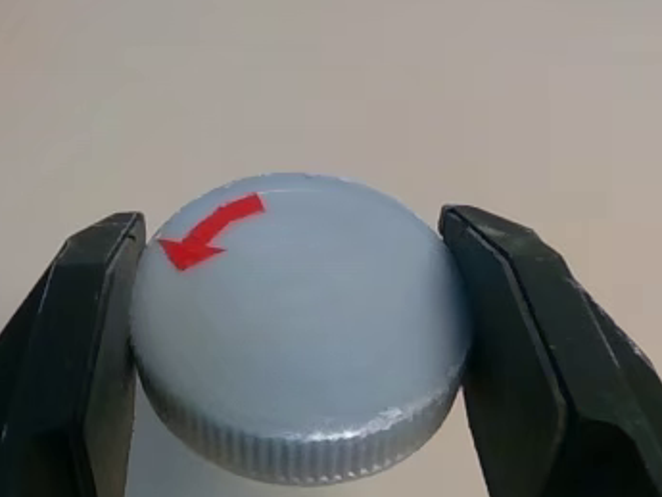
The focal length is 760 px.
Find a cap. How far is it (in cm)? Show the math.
Location: (300, 323)
Endpoints: (132, 351), (463, 307)
Size in pixels = sqrt((463 - 132)^2 + (351 - 307)^2) = 334 px
True size: about 4.9 cm
Distance from the camera = focal length * true size / size in pixels = 760 * 4.9 / 334 = 11.1 cm
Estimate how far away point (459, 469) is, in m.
0.20
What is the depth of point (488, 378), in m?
0.10
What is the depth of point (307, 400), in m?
0.10
